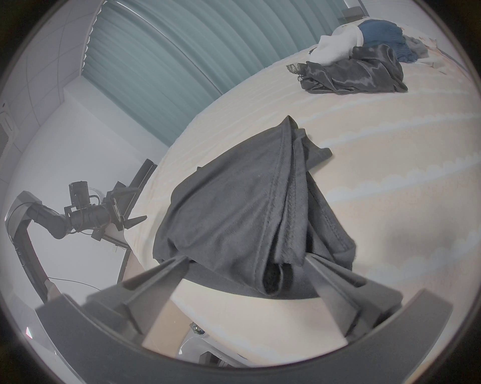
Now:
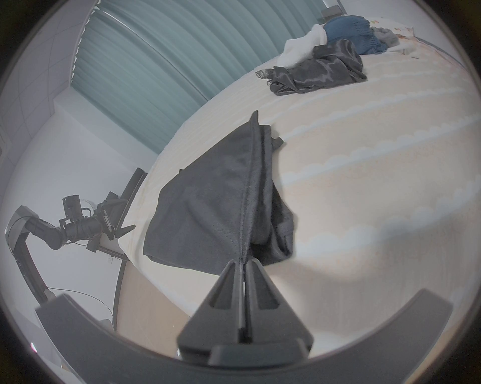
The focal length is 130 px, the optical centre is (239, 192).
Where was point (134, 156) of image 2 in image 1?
[144, 147]
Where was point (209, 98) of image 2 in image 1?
[224, 91]
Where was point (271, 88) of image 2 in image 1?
[303, 84]
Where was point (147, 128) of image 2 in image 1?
[158, 119]
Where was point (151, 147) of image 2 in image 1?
[162, 139]
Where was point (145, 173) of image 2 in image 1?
[154, 165]
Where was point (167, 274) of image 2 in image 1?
[183, 287]
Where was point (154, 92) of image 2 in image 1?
[168, 83]
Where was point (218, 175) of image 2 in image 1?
[253, 181]
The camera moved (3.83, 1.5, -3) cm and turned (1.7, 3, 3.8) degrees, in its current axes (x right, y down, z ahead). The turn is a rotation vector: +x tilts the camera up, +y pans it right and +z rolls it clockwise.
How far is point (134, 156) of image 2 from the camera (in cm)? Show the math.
Same point in image 1: (144, 147)
Lens distortion: too large to triangulate
Estimated depth: about 194.5 cm
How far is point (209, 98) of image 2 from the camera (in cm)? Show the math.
Same point in image 1: (224, 91)
Lens distortion: too large to triangulate
Estimated depth: about 139.2 cm
